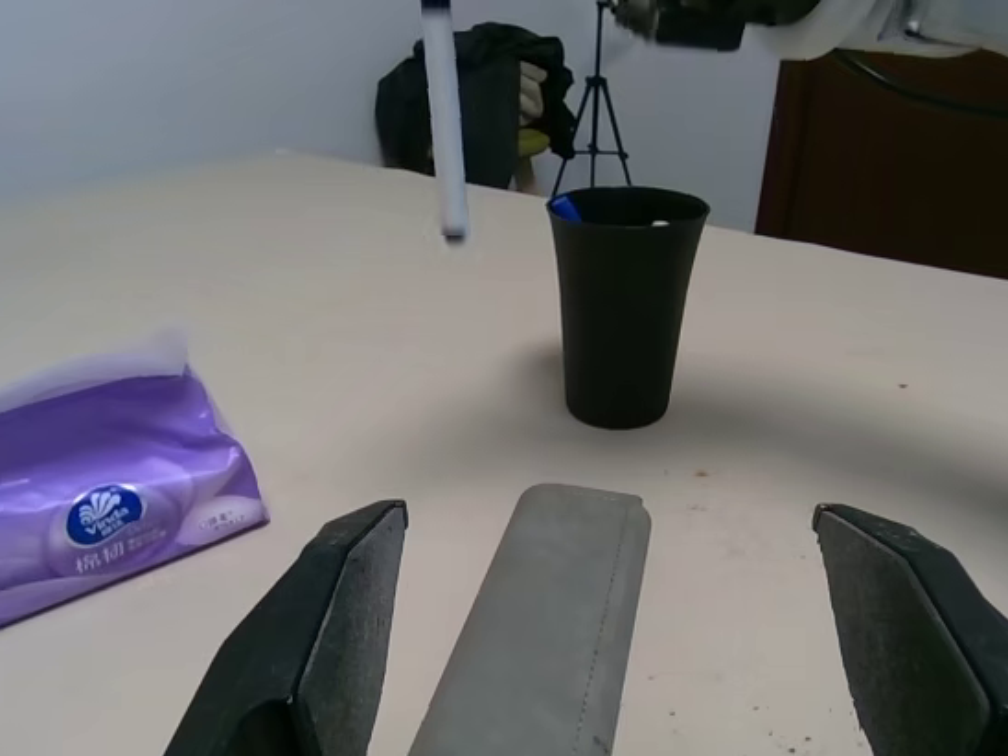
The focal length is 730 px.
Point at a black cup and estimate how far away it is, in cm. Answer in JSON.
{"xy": [628, 240], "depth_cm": 33.4}
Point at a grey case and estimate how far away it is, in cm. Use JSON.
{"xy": [523, 716], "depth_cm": 21.5}
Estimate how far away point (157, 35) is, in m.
1.27
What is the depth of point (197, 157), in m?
1.42
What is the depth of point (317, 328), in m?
0.52
